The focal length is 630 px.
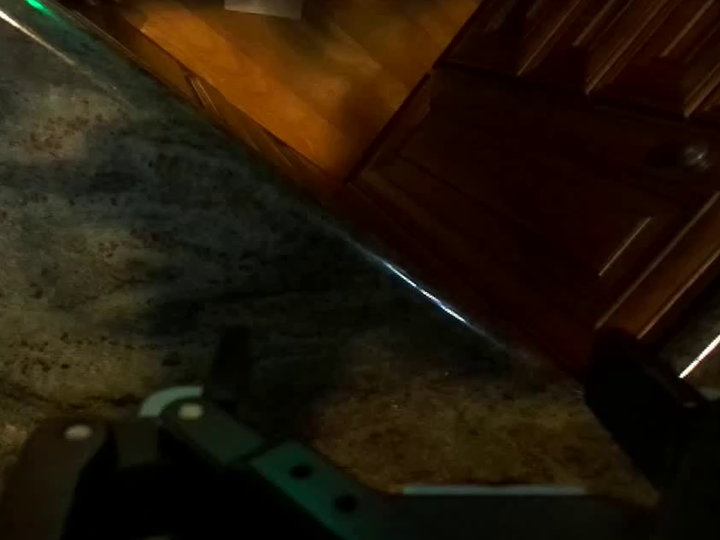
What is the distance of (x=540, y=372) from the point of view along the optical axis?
0.46 m

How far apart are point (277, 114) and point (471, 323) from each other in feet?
3.08

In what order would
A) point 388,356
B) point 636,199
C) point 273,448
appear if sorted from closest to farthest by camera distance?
point 273,448 < point 388,356 < point 636,199

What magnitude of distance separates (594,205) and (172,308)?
52.4cm

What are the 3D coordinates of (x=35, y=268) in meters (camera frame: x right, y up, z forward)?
(-0.175, 0.001, 0.322)

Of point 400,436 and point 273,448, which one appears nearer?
point 273,448

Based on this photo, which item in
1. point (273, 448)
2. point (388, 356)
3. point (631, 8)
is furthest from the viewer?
point (631, 8)

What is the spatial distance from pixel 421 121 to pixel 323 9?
293 mm

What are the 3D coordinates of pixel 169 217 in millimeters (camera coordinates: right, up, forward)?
(-105, 29, 336)

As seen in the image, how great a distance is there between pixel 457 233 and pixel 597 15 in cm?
35.8

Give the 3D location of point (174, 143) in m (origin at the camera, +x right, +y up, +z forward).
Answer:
(-0.098, 0.067, 0.323)

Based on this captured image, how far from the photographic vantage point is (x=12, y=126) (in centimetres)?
29.4

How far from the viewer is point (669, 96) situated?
2.360 ft

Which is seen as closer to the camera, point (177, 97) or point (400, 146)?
point (177, 97)

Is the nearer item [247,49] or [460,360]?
[460,360]

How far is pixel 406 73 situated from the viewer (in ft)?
4.27

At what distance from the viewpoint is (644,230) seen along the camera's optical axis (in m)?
0.65

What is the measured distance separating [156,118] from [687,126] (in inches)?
22.34

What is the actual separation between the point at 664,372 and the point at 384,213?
98.3 cm

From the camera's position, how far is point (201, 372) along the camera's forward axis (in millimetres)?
378

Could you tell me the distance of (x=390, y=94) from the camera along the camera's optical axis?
130.9 cm

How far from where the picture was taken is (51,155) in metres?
0.30

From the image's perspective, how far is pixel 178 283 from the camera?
352 millimetres
